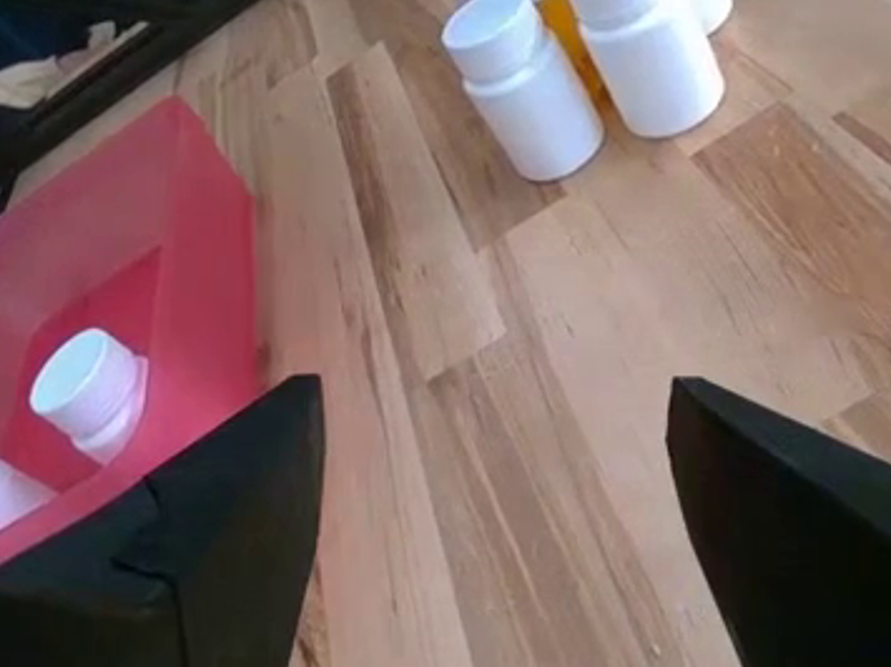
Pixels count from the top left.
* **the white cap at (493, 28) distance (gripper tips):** 212 mm
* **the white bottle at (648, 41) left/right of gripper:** right
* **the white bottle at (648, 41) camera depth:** 287 mm
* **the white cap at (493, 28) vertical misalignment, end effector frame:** up: 33 mm
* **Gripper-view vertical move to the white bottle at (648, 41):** up
